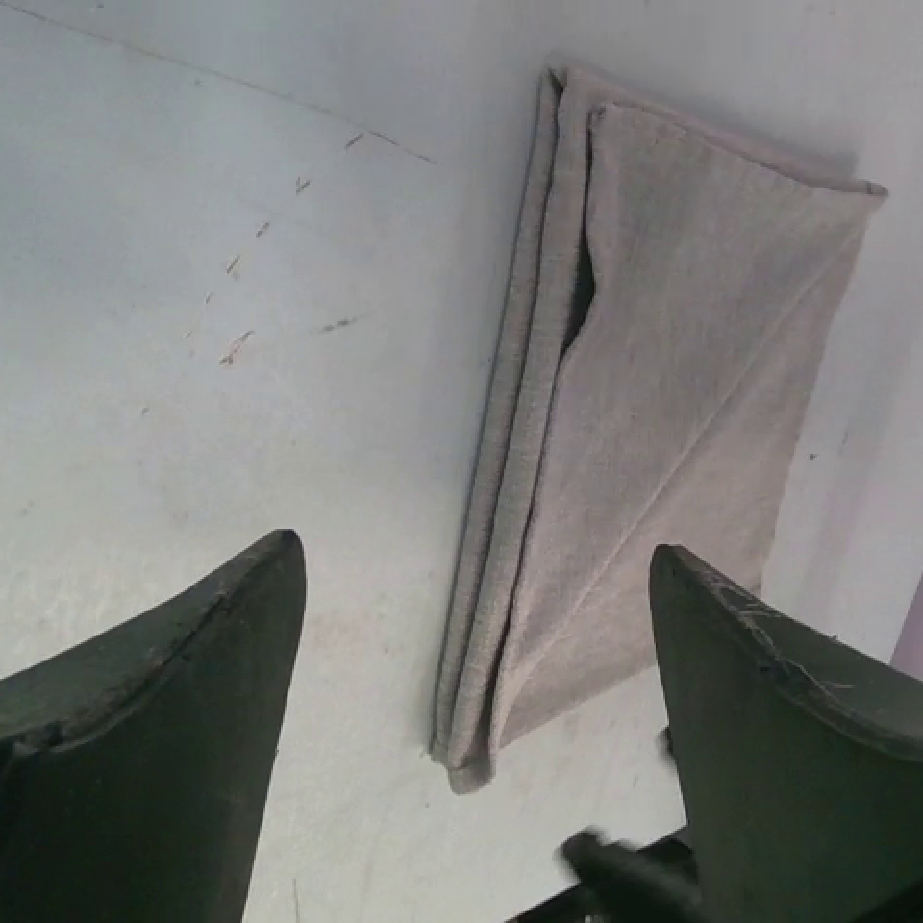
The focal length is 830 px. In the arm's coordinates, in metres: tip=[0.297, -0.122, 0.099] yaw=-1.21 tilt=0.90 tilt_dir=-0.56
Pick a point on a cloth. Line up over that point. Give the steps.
Cloth: pixel (687, 241)
Where the gripper would land: (221, 438)
Offset right in the image: about 0.201 m
Offset up in the image: about 0.030 m
Image right, in the arm's axes = (cos(yaw), sin(yaw)) = (cos(-1.21), sin(-1.21)) = (0.353, -0.936)
Image up, in the arm's axes = (-sin(yaw), cos(yaw)) = (0.936, 0.353)
Move = offset right * image right + offset up * image up = 0.201 * (0.353, -0.936) + 0.030 * (0.936, 0.353) = (0.099, -0.178) m
New position = tip + move = (0.297, -0.122) + (0.099, -0.178) = (0.396, -0.300) m
Distance to move = sqrt(0.099^2 + (-0.178)^2) = 0.204 m
Already lined up (within 0.02 m)? 0.204 >= 0.02, so no
